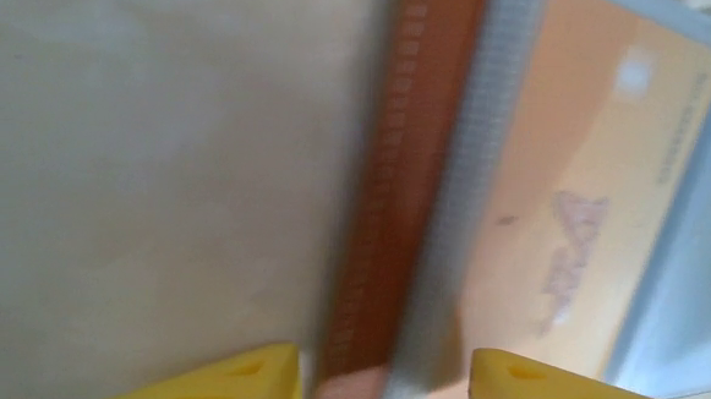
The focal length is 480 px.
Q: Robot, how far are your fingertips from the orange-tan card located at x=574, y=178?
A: roughly 5.3 cm
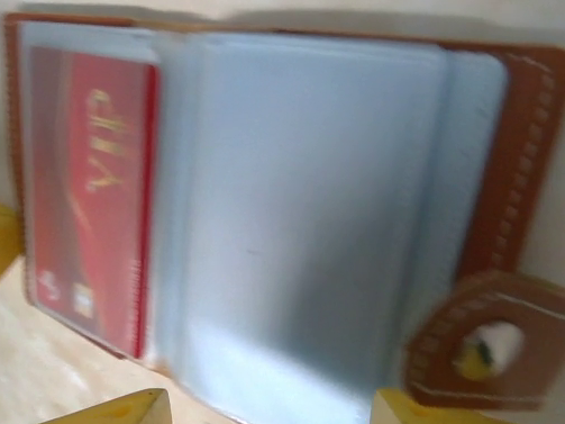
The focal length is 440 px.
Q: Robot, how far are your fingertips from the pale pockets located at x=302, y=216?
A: roughly 4.2 cm
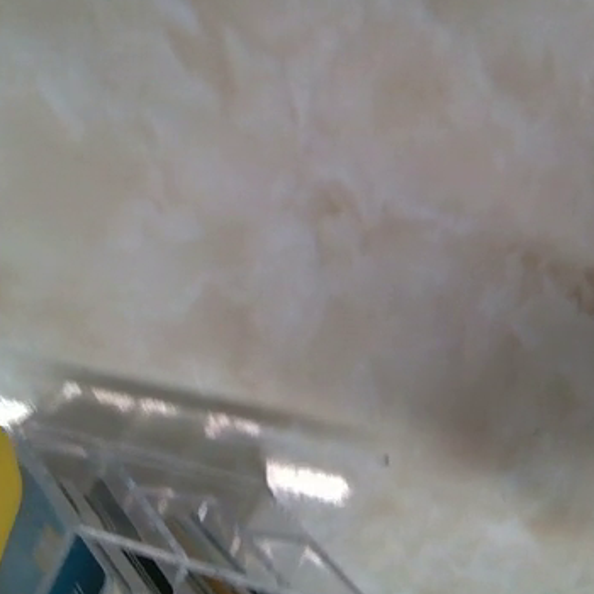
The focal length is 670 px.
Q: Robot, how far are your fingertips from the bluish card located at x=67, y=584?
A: roughly 13.6 cm
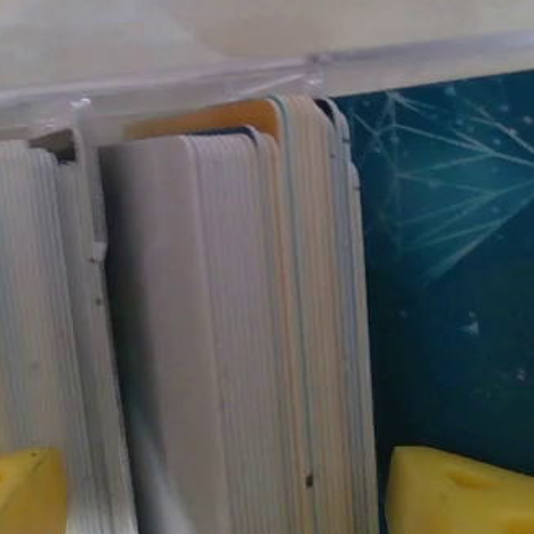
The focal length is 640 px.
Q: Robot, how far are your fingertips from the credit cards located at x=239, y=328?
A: roughly 3.0 cm
